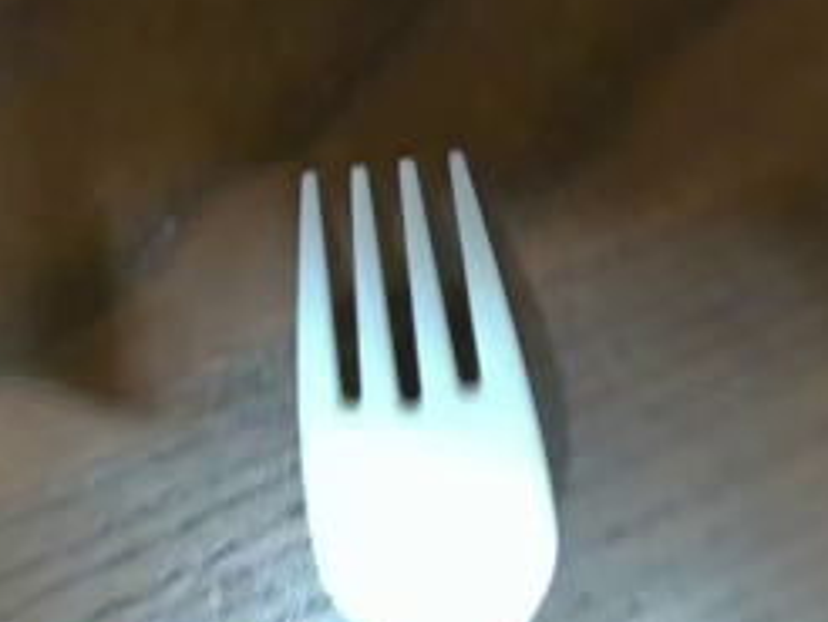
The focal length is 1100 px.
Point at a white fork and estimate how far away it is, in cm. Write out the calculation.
Pixel: (425, 469)
Opposite edges: (322, 571), (555, 538)
Apparent span = sqrt((555 - 322)**2 + (571 - 538)**2) = 235 px
Real span ~ 2.5 cm
Distance from the camera = focal length * real span / apparent span = 1100 * 2.5 / 235 = 11.7 cm
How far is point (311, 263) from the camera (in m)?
0.116
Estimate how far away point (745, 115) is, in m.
0.113
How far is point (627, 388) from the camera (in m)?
0.121
